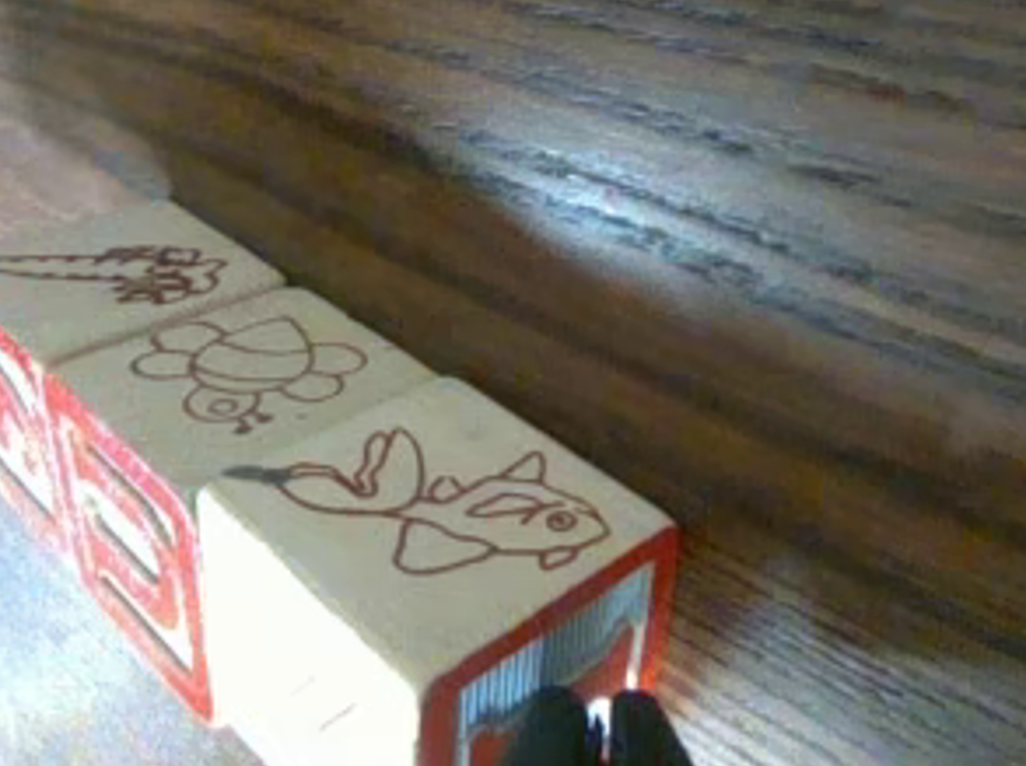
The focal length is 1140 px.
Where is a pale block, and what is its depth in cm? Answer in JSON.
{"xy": [173, 407], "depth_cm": 11.0}
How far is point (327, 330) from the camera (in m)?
0.124
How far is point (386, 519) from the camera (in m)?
0.095
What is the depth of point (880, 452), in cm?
8.3
